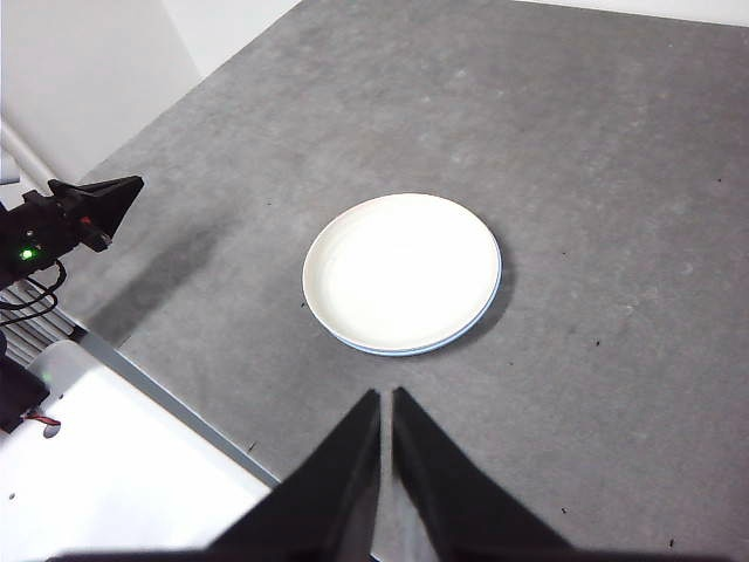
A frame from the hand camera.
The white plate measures 192 millimeters across.
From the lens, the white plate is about 552 millimeters away.
